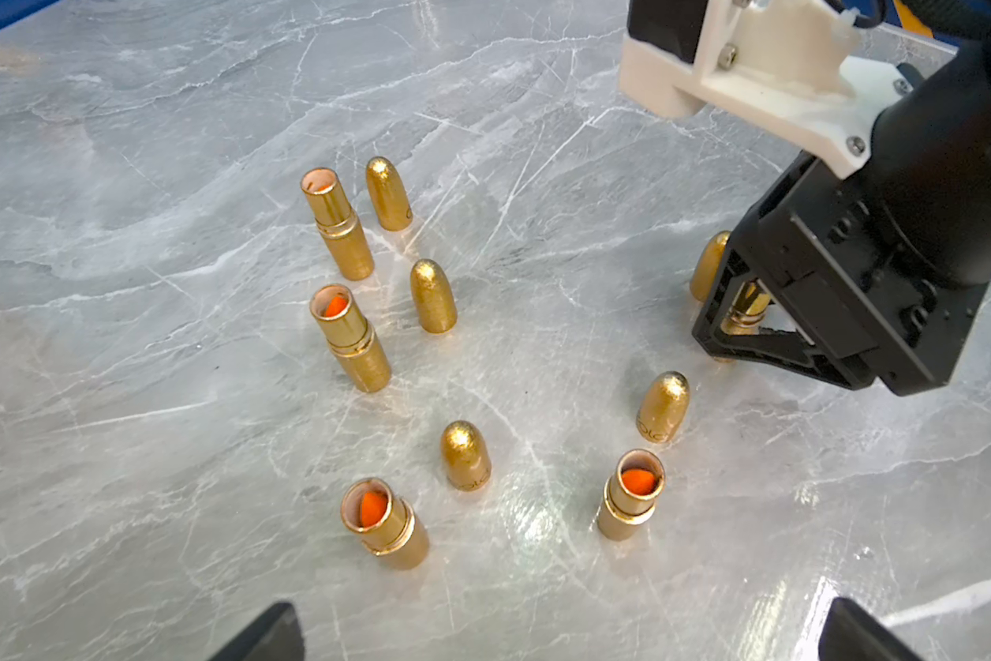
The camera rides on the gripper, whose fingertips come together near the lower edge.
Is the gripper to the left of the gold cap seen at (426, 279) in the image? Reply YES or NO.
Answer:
NO
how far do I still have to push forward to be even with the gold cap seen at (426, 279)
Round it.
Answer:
0.16 metres
